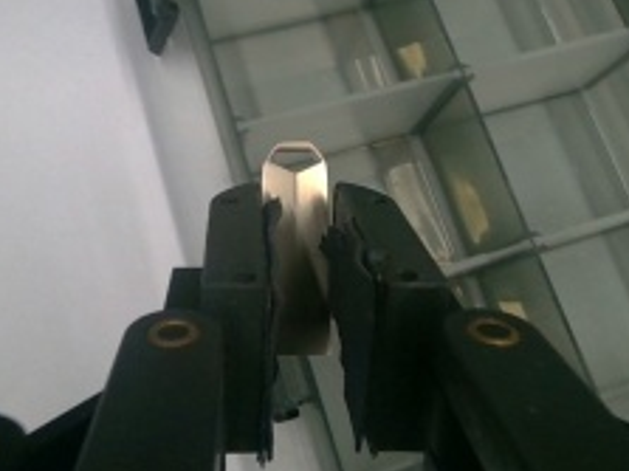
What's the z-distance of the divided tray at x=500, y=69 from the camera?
17cm
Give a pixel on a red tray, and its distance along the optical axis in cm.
no red tray visible
